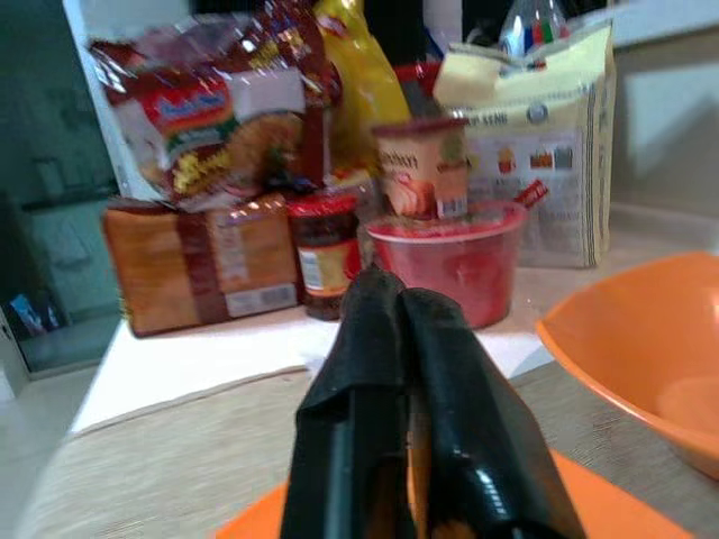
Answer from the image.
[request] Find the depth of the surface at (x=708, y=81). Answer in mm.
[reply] I'd estimate 419 millimetres.
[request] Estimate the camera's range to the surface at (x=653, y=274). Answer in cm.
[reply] The camera is 28.2 centimetres from the surface at (x=653, y=274).
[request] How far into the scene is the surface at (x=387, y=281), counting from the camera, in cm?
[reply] 9.2 centimetres from the camera.
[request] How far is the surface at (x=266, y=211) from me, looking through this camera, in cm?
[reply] 42.8 centimetres, roughly.
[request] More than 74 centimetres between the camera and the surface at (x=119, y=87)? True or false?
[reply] False
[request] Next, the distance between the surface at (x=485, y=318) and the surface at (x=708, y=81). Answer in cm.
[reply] That's roughly 31.5 centimetres.
